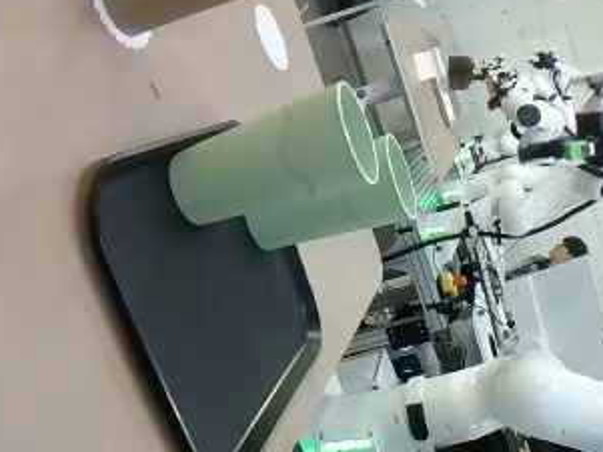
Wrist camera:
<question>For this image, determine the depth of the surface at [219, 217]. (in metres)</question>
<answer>0.607</answer>
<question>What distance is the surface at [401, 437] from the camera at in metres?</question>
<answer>1.040</answer>
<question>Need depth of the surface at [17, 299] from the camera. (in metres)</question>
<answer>0.398</answer>
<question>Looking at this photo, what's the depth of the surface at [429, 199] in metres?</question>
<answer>2.851</answer>
